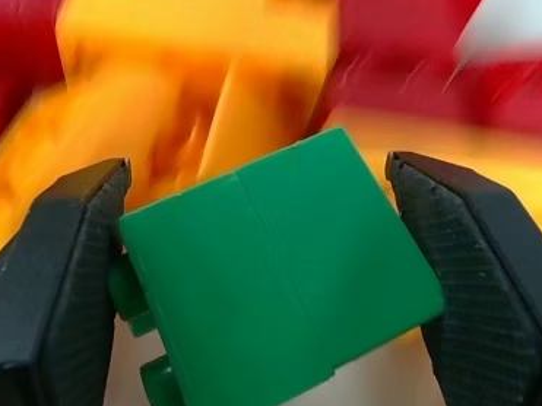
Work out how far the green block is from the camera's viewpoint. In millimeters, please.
79 mm, roughly.
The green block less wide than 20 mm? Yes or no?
no
